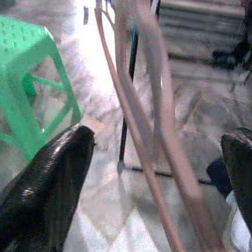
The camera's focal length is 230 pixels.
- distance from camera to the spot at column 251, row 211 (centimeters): 7.9
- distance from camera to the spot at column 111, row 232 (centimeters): 72.7
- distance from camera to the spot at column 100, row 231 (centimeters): 72.9
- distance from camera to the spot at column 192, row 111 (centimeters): 105.3
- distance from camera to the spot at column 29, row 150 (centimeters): 80.0
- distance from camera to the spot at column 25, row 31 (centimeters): 69.3
